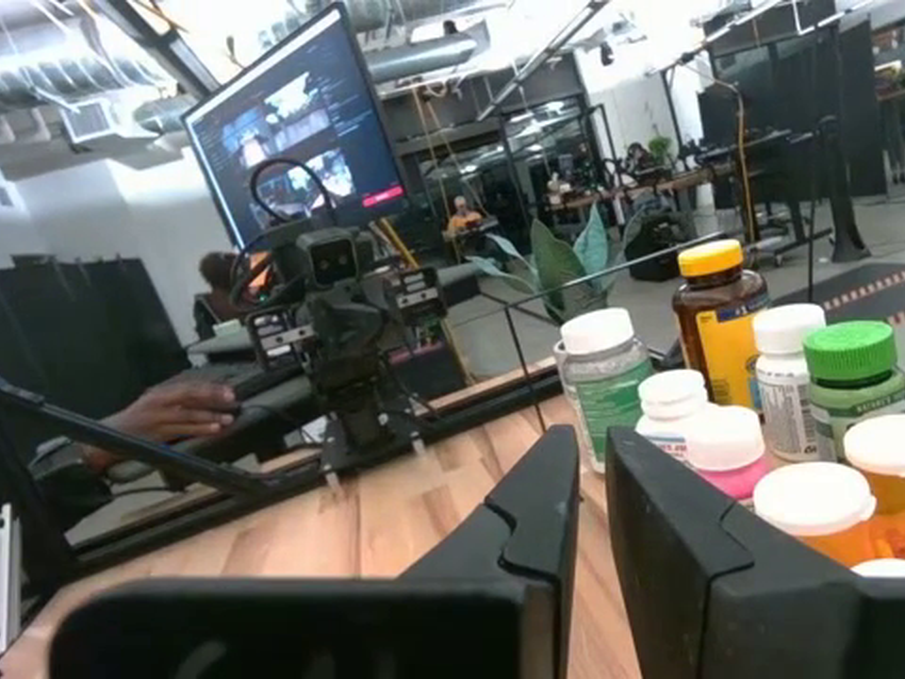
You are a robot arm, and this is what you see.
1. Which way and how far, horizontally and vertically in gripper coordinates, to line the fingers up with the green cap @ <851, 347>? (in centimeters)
14.4 cm to the right, 5.4 cm down
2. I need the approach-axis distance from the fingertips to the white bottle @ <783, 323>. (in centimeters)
About 26.4 cm
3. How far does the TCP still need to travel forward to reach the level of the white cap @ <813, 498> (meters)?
About 0.106 m
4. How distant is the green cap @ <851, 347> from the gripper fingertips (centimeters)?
About 24.4 cm
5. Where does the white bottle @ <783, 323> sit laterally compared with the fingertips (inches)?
5.5 in to the right
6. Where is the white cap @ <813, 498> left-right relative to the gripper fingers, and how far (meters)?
0.095 m to the right
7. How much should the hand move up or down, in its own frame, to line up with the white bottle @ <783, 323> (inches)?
2.6 in down
